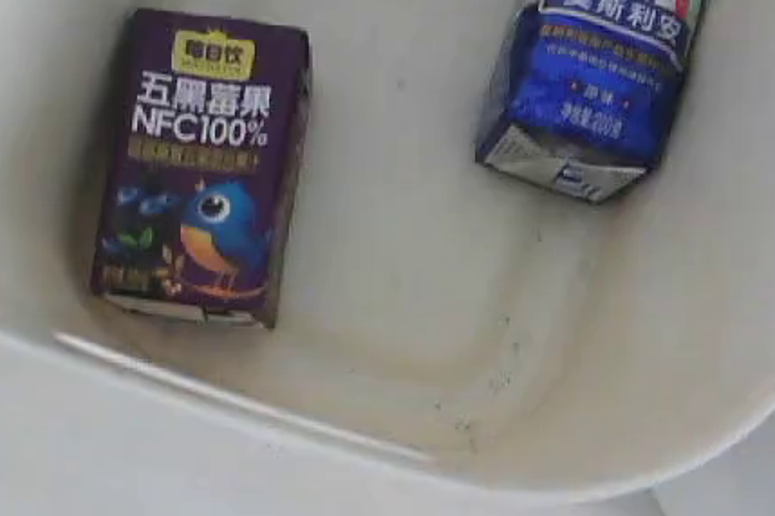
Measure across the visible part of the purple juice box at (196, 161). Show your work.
Real span ≈ 8.2 cm
Opposite edges: (174, 315), (217, 17)
Span in pixels = √((217 − 174)² + (315 − 17)²) = 301 px
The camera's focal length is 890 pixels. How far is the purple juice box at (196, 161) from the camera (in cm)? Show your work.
Distance = focal length × real span ÷ span in pixels = 890 × 8.2 ÷ 301 = 24.2 cm
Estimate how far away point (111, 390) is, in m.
0.271
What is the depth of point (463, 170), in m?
0.282
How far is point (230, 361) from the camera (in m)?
0.272
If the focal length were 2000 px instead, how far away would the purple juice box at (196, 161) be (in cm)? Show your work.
Distance = focal length × real span ÷ span in pixels = 2000 × 8.2 ÷ 301 = 54.5 cm
